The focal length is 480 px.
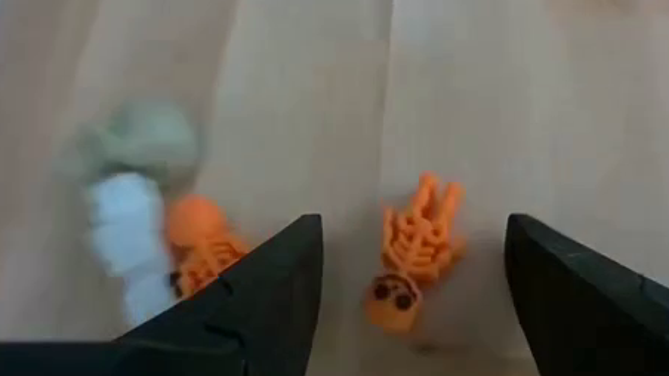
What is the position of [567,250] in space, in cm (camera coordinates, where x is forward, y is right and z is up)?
(8.3, 4.2, -1.1)

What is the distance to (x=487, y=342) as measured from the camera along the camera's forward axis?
0.099m

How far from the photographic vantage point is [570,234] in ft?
0.339

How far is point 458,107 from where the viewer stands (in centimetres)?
11.7

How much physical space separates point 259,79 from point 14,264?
2.80 inches

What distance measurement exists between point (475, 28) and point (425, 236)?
60 millimetres

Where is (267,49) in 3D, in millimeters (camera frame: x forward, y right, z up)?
(130, -18, 37)

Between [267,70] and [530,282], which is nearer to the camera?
[530,282]

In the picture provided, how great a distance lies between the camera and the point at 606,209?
0.341 ft

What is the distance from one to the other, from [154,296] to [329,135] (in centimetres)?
5.2

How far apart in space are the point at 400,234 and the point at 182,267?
0.151 feet

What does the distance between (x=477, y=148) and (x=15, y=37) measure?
132mm

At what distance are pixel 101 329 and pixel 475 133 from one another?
3.74 inches

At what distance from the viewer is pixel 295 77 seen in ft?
0.413

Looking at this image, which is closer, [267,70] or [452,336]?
[452,336]

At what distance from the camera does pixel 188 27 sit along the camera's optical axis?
136mm

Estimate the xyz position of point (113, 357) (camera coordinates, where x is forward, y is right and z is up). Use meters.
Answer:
(0.037, -0.016, -0.012)

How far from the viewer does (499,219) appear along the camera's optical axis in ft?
0.350

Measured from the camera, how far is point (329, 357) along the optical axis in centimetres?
10.2

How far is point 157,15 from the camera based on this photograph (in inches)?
5.46

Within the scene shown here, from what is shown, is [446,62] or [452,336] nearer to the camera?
[452,336]
